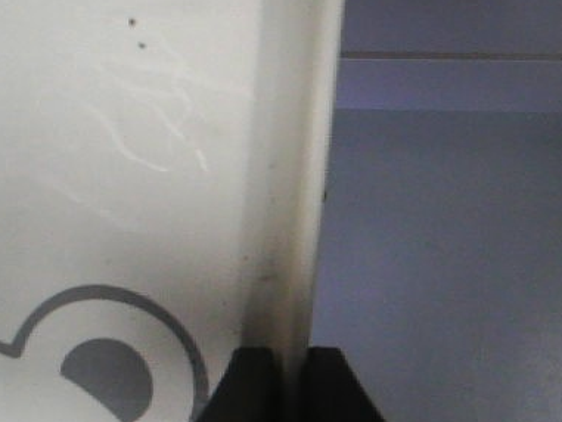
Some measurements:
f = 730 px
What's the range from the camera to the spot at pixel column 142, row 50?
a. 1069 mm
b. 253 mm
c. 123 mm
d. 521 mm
c.
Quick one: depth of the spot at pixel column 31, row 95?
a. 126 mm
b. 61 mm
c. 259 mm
a.
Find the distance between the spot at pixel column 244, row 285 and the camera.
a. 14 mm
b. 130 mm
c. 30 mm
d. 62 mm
b.
